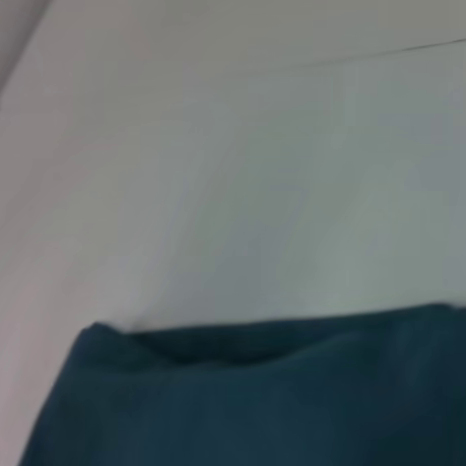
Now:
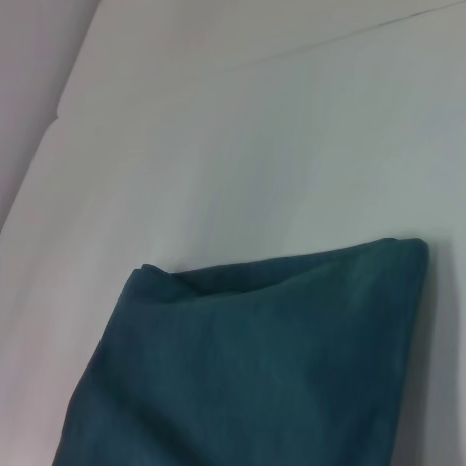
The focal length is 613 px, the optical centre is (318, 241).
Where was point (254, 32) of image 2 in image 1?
[252, 38]
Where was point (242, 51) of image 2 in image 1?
[236, 58]
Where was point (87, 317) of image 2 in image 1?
[13, 360]
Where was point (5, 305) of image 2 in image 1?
out of view
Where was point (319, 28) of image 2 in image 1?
[337, 42]
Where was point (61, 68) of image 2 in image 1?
[10, 53]
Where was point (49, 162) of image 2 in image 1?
out of view
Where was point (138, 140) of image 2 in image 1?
[97, 148]
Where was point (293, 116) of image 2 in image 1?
[301, 142]
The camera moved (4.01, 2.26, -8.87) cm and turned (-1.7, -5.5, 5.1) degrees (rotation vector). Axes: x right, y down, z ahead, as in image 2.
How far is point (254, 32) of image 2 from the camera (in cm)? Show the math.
Same point in image 1: (252, 38)
Lens distortion: small
Corrected for the turn = (252, 38) rotated by (1.7, 5.5, -5.1) degrees = (292, 23)
Parallax in x = 292 - 254 = 38 px
Pixels from centre = 292 - 318 = -26 px
Depth = (focal length · move right - pixels from centre · move ahead) / parallax = (613 · 4.01 - (-26) · (-8.87)) / 38 = (2458.13 - 230.62) / 38 = 2227.51 / 38 = 58.6 cm
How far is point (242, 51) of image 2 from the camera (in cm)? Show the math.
Same point in image 1: (236, 58)
Lens distortion: small
Corrected for the turn = (236, 58) rotated by (1.7, 5.5, -5.1) degrees = (278, 45)
Parallax in x = 278 - 242 = 36 px
Pixels from centre = 278 - 318 = -40 px
Depth = (focal length · move right - pixels from centre · move ahead) / parallax = (613 · 4.01 - (-40) · (-8.87)) / 36 = (2458.13 - 354.8) / 36 = 2103.33 / 36 = 58.4 cm
